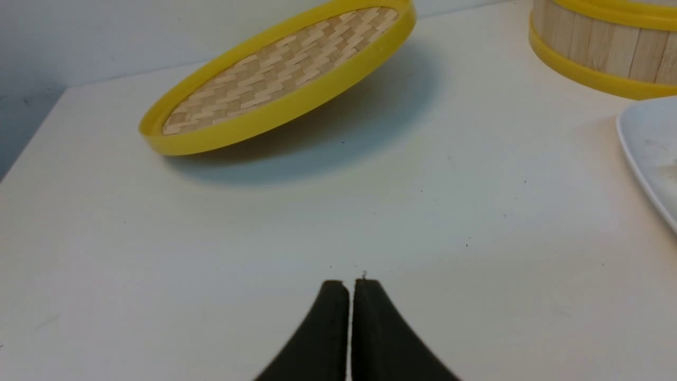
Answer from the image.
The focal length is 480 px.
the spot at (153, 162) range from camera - 16.8 inches.
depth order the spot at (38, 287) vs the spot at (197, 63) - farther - The spot at (197, 63).
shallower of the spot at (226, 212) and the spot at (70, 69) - The spot at (226, 212).
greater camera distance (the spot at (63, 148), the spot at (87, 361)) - The spot at (63, 148).
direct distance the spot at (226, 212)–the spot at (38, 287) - 5.4 inches.
